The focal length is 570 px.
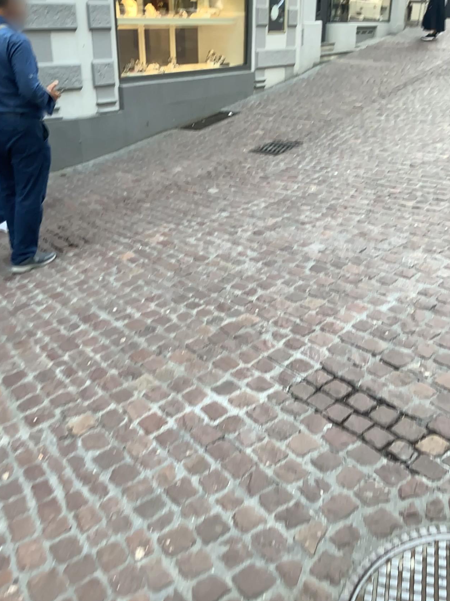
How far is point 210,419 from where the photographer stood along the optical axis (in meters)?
2.18

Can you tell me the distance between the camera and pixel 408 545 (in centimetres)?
163

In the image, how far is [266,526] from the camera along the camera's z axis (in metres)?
1.72

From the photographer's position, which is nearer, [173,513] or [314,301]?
[173,513]

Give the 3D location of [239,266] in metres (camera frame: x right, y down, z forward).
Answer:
(0.09, -0.20, 3.41)

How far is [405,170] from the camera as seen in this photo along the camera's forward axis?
4855 mm

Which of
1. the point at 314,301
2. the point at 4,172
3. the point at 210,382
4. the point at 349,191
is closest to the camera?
the point at 210,382

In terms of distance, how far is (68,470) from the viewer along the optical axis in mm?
2017

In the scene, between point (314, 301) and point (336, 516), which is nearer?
point (336, 516)

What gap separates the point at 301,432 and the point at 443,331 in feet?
2.92

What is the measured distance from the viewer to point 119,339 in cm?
281

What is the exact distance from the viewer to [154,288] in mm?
3303

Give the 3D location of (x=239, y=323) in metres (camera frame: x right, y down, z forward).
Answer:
(0.07, 0.11, 2.82)

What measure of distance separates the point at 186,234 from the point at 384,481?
2544 mm

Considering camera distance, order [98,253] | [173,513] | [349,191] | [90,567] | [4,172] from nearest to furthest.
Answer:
[90,567] < [173,513] < [4,172] < [98,253] < [349,191]

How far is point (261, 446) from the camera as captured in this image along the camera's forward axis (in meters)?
2.03

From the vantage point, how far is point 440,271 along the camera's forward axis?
3.05 meters

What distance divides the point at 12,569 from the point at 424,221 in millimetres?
3118

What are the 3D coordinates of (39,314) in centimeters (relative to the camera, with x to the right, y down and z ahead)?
(-104, 8, 318)

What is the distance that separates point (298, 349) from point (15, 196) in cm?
213

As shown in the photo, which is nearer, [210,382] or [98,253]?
[210,382]

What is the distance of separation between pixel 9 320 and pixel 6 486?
138 cm

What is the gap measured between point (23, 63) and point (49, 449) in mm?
2270
